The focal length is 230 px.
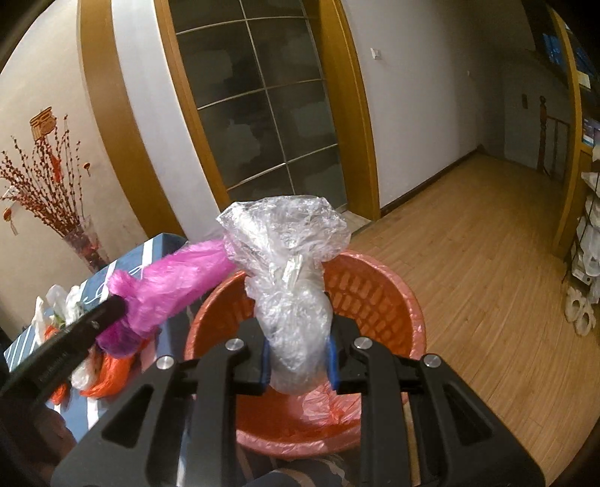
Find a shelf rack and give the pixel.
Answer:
(589, 244)

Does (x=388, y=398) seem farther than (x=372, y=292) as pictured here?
No

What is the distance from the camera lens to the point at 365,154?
1.36 m

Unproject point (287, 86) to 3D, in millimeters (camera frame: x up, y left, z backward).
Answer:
(979, 66, -1183)

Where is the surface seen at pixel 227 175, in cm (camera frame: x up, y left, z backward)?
(40.2, 41.2, -126.1)

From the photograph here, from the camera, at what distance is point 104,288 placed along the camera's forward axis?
385mm

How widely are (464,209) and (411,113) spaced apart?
0.89m

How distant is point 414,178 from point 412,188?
0.09 metres

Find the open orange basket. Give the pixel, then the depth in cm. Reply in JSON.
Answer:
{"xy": [375, 292], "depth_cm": 30.0}

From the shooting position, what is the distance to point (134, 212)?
2.623 feet

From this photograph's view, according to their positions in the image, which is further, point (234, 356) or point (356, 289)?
point (356, 289)

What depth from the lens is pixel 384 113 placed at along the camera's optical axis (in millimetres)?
1308

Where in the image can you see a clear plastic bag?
(288, 262)

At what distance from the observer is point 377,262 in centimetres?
28.5

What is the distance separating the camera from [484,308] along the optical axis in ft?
2.76

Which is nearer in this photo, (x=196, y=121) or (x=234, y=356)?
(x=234, y=356)

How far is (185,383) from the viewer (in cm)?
6.1

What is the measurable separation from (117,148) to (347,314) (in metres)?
0.98

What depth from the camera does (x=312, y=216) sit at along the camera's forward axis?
0.370ft

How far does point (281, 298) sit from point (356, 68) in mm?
1457
